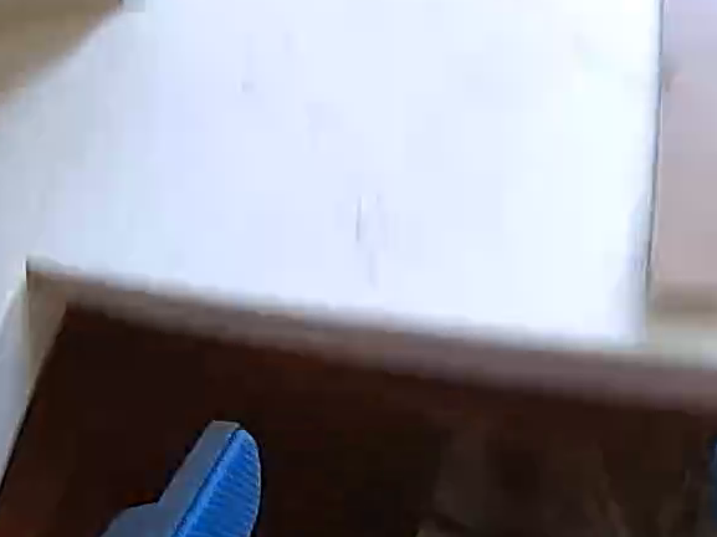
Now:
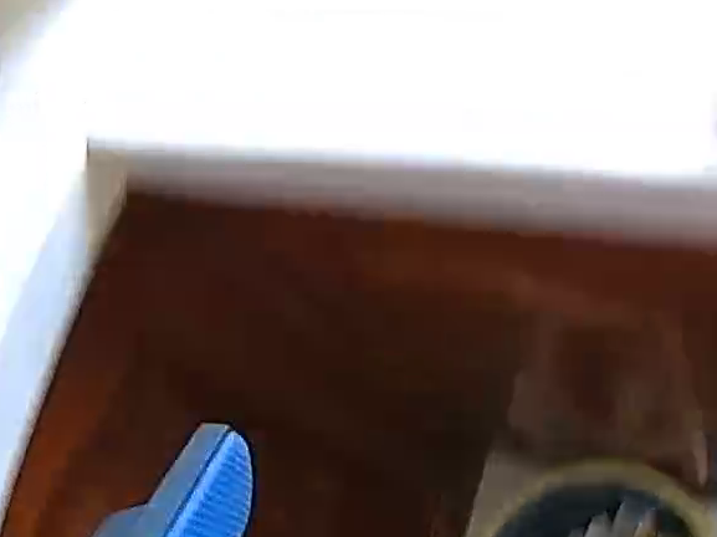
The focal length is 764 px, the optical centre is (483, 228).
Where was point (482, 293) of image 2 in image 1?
[413, 414]
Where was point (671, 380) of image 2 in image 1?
[596, 488]
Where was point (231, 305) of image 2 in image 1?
[168, 411]
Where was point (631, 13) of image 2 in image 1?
[560, 170]
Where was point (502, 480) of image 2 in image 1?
out of view
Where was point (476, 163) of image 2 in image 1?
[409, 323]
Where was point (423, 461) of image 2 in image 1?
out of view
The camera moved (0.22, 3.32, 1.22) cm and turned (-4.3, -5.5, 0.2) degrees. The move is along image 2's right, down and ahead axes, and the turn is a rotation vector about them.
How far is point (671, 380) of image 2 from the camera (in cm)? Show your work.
Same point in image 1: (596, 488)
Lens distortion: too large to triangulate
Depth ≈ 40.4 cm
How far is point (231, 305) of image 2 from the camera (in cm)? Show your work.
Same point in image 1: (168, 411)
Lens distortion: too large to triangulate
Depth ≈ 44.3 cm
